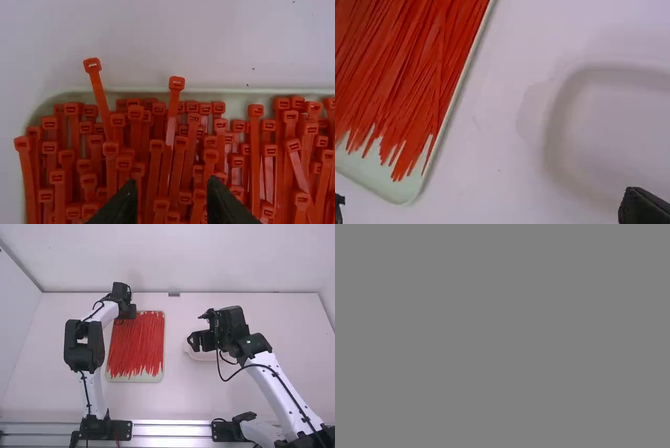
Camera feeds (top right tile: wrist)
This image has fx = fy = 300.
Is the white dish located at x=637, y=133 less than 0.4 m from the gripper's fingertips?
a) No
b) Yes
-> b
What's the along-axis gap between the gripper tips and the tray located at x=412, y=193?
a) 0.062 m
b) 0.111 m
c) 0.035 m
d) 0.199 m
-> d
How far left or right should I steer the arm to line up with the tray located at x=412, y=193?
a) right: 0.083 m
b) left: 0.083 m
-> b
